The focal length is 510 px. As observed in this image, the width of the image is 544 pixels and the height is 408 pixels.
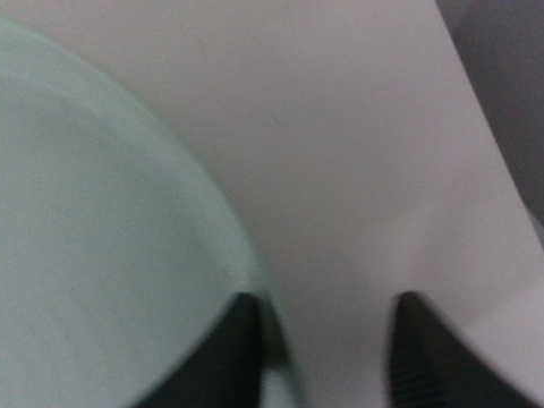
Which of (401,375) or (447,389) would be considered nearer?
(447,389)

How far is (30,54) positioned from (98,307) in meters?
0.068

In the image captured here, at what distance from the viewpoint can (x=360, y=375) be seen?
0.138m

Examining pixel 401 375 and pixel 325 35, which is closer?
pixel 401 375

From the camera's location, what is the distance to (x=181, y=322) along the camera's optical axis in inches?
5.31

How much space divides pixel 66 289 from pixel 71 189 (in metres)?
0.026

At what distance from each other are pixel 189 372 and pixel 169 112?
3.22 inches

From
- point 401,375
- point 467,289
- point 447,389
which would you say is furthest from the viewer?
point 467,289

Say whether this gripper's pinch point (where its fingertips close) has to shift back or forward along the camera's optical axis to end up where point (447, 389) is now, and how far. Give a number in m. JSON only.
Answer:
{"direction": "back", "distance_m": 0.040}

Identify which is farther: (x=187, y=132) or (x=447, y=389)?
(x=187, y=132)

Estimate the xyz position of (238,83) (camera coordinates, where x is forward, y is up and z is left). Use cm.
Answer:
(14.2, 3.3, 0.9)

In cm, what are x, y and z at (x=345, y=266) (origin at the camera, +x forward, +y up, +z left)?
(13.8, -1.7, -2.0)

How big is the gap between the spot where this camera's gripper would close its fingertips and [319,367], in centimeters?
2.4

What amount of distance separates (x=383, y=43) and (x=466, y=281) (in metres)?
0.067

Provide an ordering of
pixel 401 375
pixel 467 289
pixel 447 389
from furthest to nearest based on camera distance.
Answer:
pixel 467 289, pixel 401 375, pixel 447 389

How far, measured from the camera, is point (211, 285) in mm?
135

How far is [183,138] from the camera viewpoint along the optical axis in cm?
14.4

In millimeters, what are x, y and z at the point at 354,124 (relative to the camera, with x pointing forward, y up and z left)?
(137, 22, -22)

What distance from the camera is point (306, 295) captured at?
13.9cm

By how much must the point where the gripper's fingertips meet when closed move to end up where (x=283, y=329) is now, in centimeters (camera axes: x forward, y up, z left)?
(2.1, -0.3, 0.9)

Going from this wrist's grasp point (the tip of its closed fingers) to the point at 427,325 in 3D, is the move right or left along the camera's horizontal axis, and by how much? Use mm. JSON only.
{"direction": "right", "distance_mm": 18}

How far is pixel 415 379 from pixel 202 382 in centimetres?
4.1

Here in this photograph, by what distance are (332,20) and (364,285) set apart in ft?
0.236

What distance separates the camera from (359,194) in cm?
13.7

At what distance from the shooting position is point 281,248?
0.454ft

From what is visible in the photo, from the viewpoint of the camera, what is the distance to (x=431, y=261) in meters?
0.135

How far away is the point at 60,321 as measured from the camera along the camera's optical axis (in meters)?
0.136
